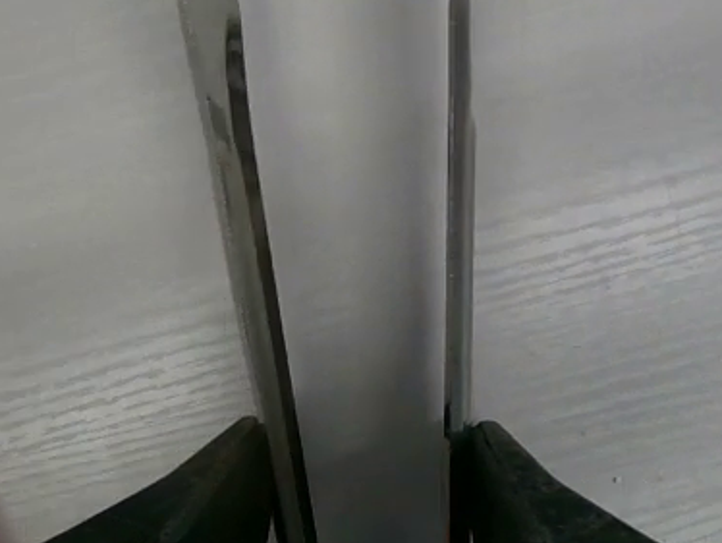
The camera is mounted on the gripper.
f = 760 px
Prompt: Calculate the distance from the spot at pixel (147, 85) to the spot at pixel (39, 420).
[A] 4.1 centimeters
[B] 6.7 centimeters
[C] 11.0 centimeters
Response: [B] 6.7 centimeters

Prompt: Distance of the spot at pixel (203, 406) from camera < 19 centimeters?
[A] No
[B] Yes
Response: [B] Yes

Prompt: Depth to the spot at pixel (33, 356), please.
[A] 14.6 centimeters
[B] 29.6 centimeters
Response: [A] 14.6 centimeters

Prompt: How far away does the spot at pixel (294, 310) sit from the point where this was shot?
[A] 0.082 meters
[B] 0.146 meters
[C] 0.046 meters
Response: [B] 0.146 meters

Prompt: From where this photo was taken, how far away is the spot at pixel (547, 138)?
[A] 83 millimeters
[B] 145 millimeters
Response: [B] 145 millimeters

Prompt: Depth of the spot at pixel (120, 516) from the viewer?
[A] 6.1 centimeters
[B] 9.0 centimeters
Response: [B] 9.0 centimeters

